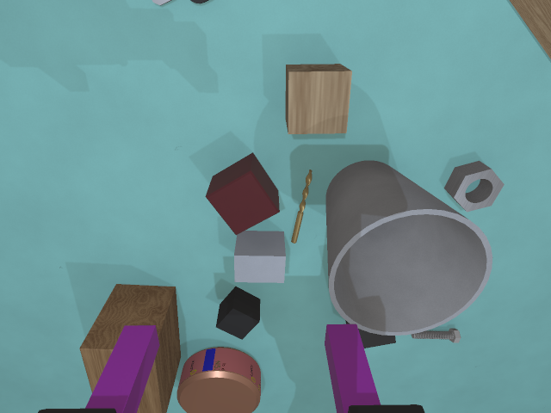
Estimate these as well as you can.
### Determine whether the cup is within 40 cm of the end-effector fingertips. True or false?
true

### Along the direction of approach, how far does the block seen at (x=260, y=256) lie ahead of the tips? Reply in plain English.
Something like 11.6 cm.

### Sideways adjustment for the block seen at (x=317, y=98)? Reply in plain English.
Maybe 4.0 cm to the right.

